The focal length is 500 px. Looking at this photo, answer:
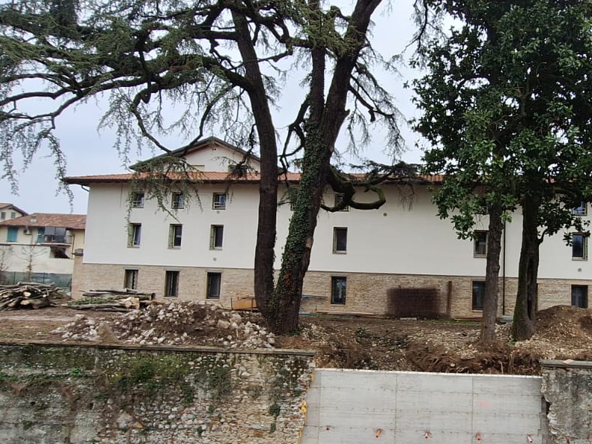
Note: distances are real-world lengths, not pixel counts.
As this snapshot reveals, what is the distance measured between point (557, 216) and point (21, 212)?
4636cm

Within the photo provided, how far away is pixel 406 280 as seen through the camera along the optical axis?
21.6 m

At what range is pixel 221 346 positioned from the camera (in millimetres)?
11206

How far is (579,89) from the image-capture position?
11536mm

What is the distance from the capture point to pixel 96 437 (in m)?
10.0

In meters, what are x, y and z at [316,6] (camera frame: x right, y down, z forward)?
(0.66, -5.61, 13.33)

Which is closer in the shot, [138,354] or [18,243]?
[138,354]

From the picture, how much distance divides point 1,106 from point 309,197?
7212mm

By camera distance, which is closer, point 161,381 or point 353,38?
point 161,381

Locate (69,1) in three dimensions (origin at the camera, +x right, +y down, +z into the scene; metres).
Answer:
(-5.04, -5.10, 13.03)

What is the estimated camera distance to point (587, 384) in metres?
8.34

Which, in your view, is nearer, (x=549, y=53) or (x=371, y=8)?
(x=549, y=53)

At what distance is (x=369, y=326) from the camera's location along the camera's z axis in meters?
17.5

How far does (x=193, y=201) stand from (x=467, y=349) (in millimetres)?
16126

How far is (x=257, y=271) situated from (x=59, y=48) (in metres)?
7.02

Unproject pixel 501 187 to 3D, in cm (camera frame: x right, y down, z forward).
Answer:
(516, -87, 1174)

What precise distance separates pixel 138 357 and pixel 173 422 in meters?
1.41

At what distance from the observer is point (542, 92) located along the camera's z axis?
12.2 meters

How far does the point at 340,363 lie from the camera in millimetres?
12195

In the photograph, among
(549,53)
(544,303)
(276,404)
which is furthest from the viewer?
(544,303)

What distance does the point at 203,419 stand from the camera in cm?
966

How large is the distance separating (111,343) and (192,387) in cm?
198

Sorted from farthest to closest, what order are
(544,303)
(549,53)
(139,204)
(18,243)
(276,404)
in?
(18,243) > (544,303) > (139,204) > (549,53) > (276,404)
